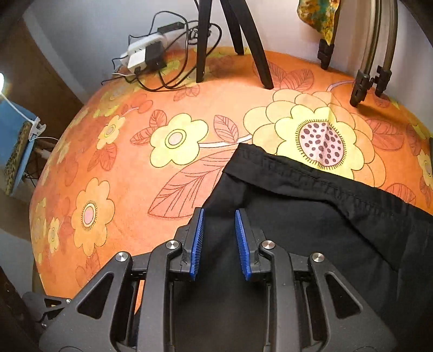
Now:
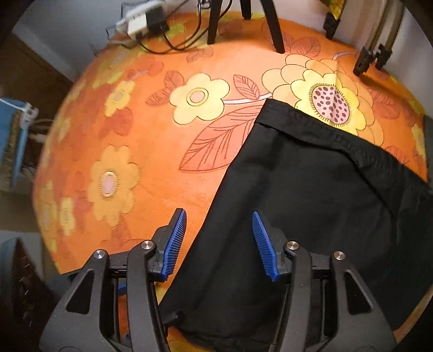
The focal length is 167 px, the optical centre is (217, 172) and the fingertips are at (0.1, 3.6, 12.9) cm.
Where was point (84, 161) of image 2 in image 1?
[73, 188]
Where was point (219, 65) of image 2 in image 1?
[202, 105]
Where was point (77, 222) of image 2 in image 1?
[61, 243]
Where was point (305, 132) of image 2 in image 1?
[282, 182]
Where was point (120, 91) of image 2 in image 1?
[112, 125]
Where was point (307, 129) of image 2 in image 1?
[284, 178]
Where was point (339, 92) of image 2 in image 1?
[333, 127]
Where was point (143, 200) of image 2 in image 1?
[113, 237]
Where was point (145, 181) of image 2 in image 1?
[117, 220]
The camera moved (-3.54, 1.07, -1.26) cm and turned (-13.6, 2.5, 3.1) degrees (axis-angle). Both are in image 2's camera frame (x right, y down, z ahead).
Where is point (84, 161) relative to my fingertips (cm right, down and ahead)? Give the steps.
In image 1: (73, 188)
Lens distortion: too large to triangulate
Estimated depth ~ 20.6 cm
Right of the camera ~ -21.6 cm
Down from the camera ~ -1.8 cm
From the fingertips = (right, down, depth) - fingertips = (-21.6, -1.8, 20.6) - (0.1, 3.6, 12.9) = (-21.7, -5.4, 7.7) cm
Between the fingers? no
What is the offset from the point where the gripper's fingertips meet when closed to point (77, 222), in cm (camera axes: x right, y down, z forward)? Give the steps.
In image 1: (61, 243)
Lens distortion: too large to triangulate
Estimated depth ~ 18.6 cm
Right of the camera ~ -22.1 cm
Down from the camera ~ 7.9 cm
From the fingertips = (right, down, depth) - fingertips = (-22.1, 7.9, 18.6) - (0.1, 3.6, 12.9) = (-22.2, 4.3, 5.7) cm
Between the fingers? no
